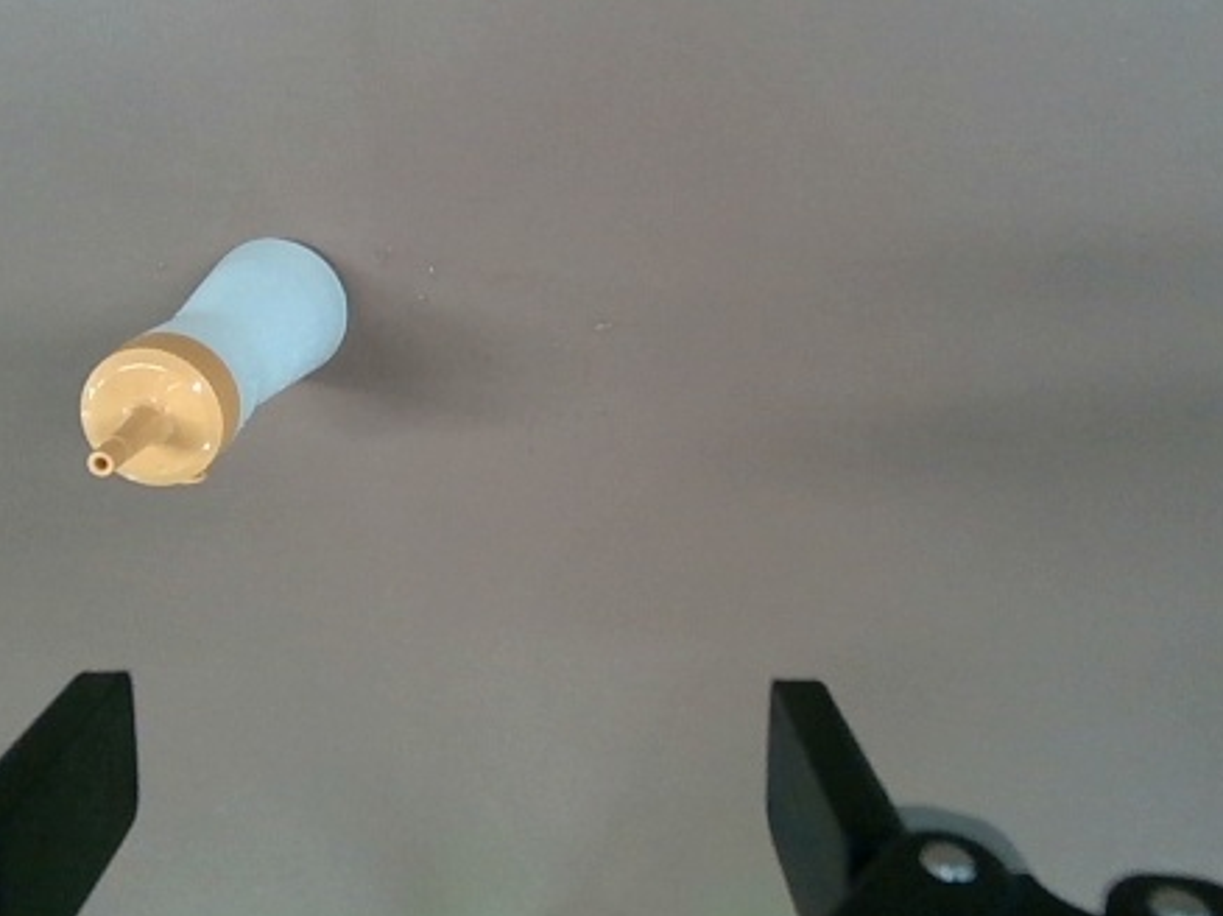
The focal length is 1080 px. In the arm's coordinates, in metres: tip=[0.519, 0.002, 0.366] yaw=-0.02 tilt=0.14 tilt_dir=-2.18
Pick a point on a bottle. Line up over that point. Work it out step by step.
Bottle: pixel (213, 364)
Spot straight below the gripper: (561, 257)
Gap right in the picture ≈ -0.120 m
Gap up in the picture ≈ -0.012 m
Picture right, in the arm's axes = (cos(yaw), sin(yaw)) = (cos(-0.02), sin(-0.02)) = (1.000, -0.020)
Picture up, in the arm's axes = (-sin(yaw), cos(yaw)) = (0.020, 1.000)
Move = gap right * picture right + gap up * picture up = -0.120 * (1.000, -0.020) + (-0.012) * (0.020, 1.000) = (-0.120, -0.010) m
Target = tip + move = (0.519, 0.002) + (-0.120, -0.010) = (0.399, -0.008) m
Distance to move = sqrt((-0.120)^2 + (-0.010)^2) = 0.120 m
Lined up before moving (within 0.02 m)? 0.120 >= 0.02, so no
